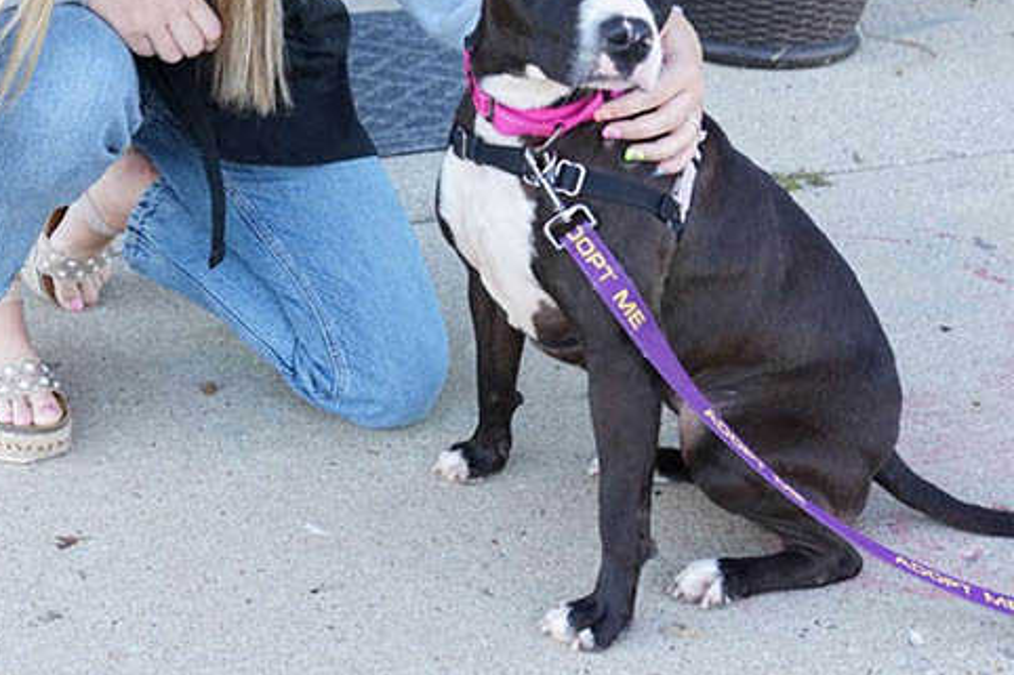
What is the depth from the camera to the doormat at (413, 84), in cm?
457.8
